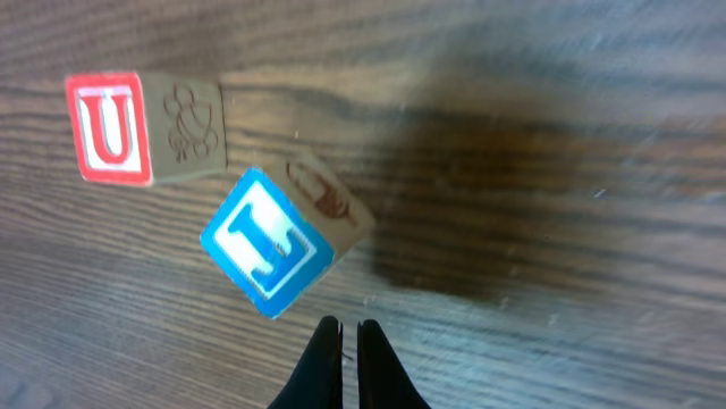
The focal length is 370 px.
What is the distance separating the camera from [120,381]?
177mm

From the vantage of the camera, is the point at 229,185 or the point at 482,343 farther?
the point at 229,185

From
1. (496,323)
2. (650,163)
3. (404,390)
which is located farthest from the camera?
(496,323)

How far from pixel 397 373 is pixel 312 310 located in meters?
0.07

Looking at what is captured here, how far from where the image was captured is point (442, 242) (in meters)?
0.11

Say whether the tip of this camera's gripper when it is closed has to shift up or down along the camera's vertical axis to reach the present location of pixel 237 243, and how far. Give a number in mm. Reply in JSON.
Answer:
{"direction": "up", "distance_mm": 24}

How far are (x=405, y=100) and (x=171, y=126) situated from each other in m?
0.07

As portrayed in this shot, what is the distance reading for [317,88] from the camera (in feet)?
0.36

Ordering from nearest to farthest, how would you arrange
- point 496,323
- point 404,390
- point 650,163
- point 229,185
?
point 404,390
point 650,163
point 496,323
point 229,185

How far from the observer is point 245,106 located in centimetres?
12.1

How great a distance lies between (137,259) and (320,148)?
0.10 m

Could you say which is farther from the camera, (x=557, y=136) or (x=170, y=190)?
(x=170, y=190)

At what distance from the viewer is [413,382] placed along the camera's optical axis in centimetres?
11.8

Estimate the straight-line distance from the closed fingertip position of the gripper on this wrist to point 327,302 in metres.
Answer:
0.03

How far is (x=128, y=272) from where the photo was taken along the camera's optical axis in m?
0.16

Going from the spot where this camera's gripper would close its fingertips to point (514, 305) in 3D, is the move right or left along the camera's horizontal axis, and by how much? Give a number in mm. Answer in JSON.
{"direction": "right", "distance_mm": 43}

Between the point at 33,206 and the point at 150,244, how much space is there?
7.6cm

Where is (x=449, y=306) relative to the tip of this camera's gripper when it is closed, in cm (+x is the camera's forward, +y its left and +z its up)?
(1.4, -2.7, 0.4)

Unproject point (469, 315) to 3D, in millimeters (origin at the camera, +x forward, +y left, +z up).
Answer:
(107, -32, -33)

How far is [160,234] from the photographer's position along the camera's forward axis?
5.80 inches

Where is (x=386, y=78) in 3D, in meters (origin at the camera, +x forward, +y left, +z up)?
(0.103, -0.007, 0.035)

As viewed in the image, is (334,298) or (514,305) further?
(334,298)

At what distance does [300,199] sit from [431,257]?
0.04m

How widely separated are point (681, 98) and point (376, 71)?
0.07 meters

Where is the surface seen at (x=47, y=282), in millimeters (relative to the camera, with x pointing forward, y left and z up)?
(183, 157, -40)

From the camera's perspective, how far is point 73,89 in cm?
10.5

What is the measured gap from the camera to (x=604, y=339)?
0.313 feet
